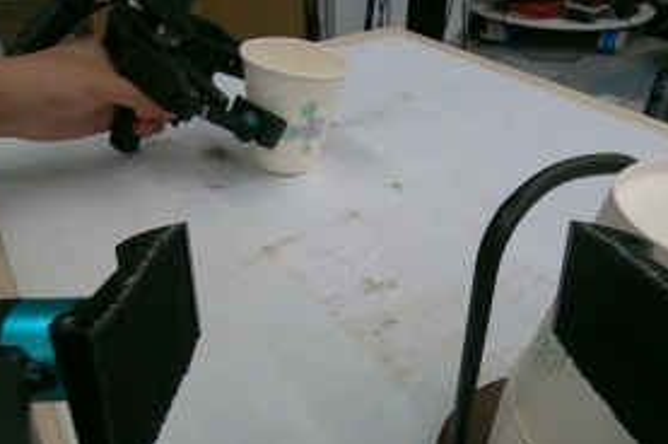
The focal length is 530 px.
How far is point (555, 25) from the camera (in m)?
2.654
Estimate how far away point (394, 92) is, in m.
0.535
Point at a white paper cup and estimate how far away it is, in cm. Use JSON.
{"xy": [283, 92], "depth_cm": 36.3}
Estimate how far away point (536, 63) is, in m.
2.610
